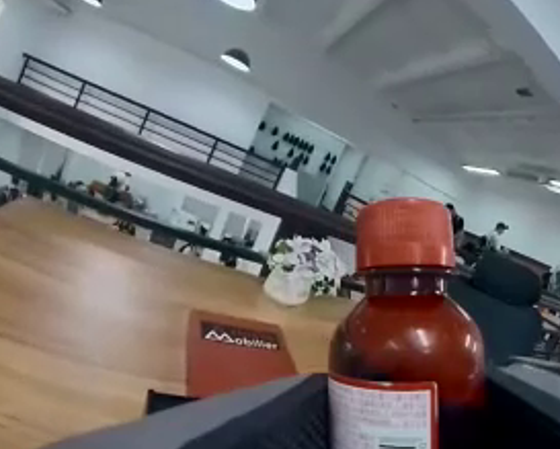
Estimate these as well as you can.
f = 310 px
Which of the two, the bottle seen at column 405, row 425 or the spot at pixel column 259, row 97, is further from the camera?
The spot at pixel column 259, row 97
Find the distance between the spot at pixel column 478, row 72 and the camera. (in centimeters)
340 cm
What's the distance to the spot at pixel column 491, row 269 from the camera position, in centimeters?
93 cm
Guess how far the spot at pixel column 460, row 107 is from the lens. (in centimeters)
464 cm
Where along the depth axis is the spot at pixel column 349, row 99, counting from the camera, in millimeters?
6228 mm
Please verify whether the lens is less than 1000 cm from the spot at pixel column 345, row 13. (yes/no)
Yes
